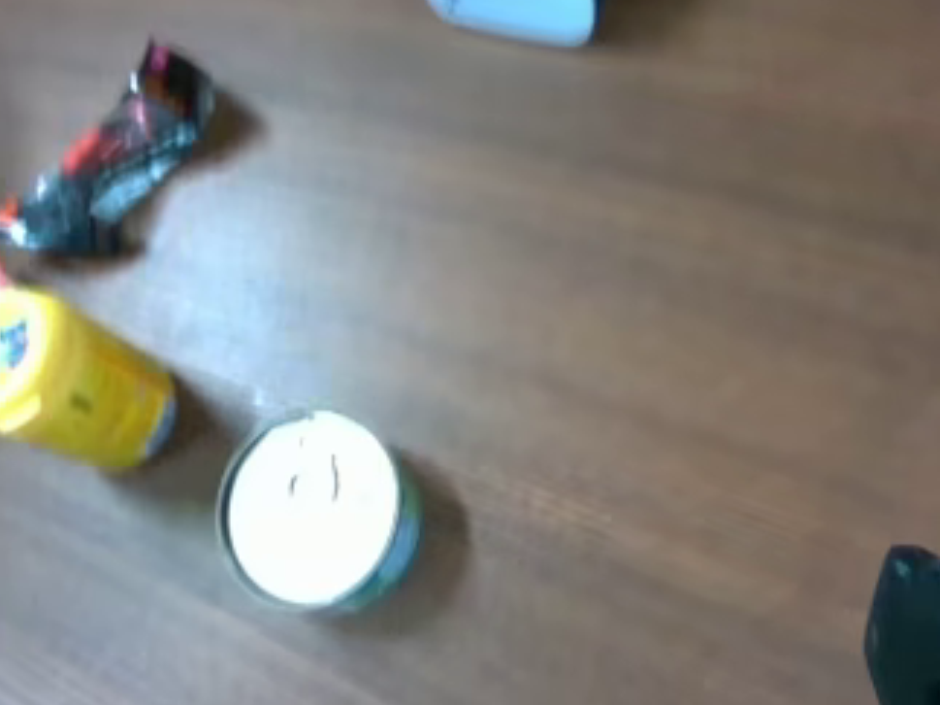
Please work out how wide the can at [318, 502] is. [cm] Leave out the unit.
7.8
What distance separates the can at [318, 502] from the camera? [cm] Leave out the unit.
35.9
